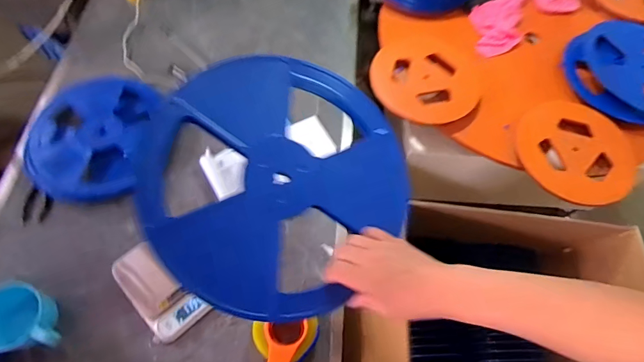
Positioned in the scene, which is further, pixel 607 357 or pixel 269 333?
pixel 269 333

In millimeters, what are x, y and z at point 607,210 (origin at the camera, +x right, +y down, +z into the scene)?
(1039, 106, 1420)

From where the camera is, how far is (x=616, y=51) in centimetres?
100.4

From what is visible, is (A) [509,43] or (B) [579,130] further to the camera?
(A) [509,43]

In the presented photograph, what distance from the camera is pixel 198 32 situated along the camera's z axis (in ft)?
3.56

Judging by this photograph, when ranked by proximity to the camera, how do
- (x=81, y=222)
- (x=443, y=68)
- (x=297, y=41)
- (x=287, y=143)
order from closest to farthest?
(x=287, y=143) → (x=81, y=222) → (x=443, y=68) → (x=297, y=41)

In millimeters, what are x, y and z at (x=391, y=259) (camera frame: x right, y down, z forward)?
(75, 85, 420)

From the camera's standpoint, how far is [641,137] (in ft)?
3.01

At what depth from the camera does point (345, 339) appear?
0.79m

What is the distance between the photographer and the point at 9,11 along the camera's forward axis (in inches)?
49.01

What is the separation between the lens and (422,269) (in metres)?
0.41

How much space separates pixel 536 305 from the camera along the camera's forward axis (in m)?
0.37

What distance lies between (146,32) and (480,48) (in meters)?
0.91

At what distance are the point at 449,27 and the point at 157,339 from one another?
1.01m

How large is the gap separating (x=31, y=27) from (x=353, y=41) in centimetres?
114.8

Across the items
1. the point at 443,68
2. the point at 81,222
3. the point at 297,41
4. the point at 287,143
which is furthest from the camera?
the point at 297,41

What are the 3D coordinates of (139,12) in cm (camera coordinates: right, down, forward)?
(-50.5, -46.6, 107.9)

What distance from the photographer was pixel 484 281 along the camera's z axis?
15.74 inches

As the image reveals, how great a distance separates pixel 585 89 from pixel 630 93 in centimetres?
9.5

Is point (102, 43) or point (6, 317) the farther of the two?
point (102, 43)

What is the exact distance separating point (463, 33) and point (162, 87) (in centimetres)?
80.4

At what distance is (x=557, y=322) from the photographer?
0.36 m

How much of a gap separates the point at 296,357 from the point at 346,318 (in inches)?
5.44
